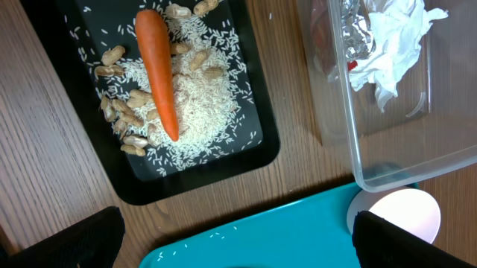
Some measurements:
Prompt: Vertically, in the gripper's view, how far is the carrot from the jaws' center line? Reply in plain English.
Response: The up/down offset of the carrot from the tool axis, in the gripper's own frame, is 62 millimetres up.

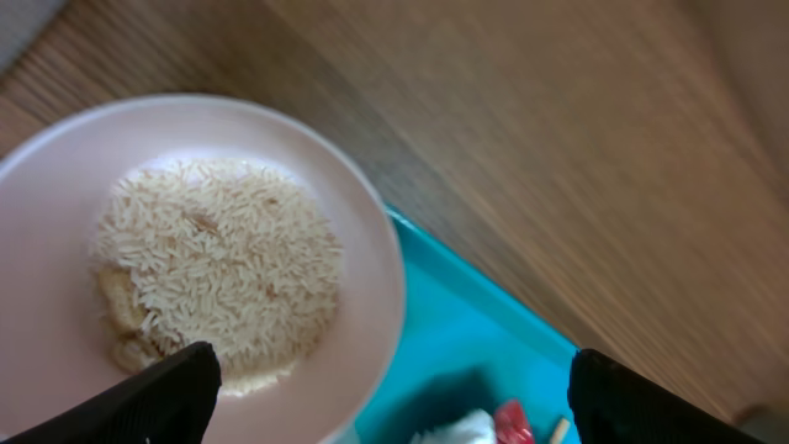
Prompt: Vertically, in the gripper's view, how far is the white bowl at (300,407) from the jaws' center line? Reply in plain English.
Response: The up/down offset of the white bowl from the tool axis, in the gripper's own frame, is 54 millimetres down.

